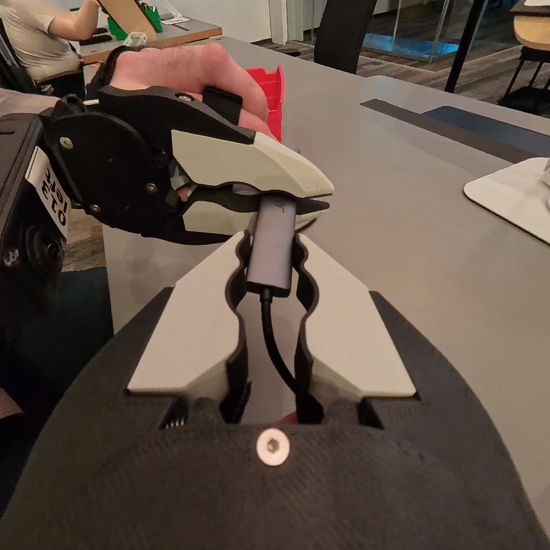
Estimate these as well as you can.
How far into the scene is point (184, 126), counting from the camera?
Answer: 12.6 cm
farther from camera: point (491, 365) or point (448, 41)?
Answer: Point (448, 41)
depth from camera for point (355, 164)
Answer: 43.5 cm
I need to know: is point (156, 520) nearer the camera than point (209, 238) is?
Answer: Yes
What's the distance from my viewpoint to point (108, 178)?
Answer: 14.4 cm
Taking depth into account, what's the distance between point (448, 41) and point (491, 365)?
Answer: 449.7 cm
